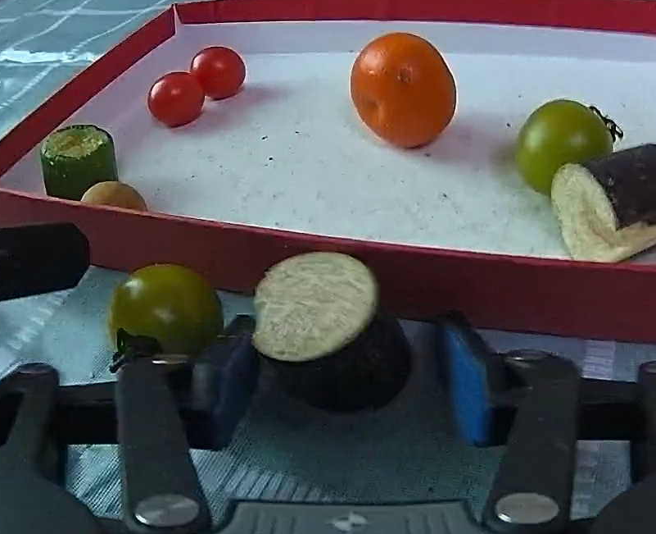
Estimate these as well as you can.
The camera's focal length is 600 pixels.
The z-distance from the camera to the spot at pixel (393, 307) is 172 mm.
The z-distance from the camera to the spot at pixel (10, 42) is 453 mm.
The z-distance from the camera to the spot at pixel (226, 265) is 182 mm.
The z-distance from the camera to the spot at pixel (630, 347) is 157 mm.
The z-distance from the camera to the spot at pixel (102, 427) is 88 mm.
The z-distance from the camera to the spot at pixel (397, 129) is 230 mm.
